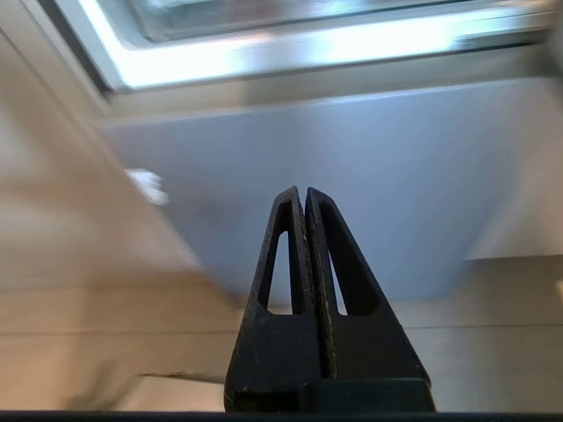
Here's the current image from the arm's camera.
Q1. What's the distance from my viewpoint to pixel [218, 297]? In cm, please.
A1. 118.6

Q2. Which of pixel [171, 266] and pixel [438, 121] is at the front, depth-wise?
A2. pixel [438, 121]

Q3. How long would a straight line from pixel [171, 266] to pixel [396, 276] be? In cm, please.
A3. 62.0

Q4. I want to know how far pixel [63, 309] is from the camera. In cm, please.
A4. 123.6

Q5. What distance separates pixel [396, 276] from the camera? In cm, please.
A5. 93.7

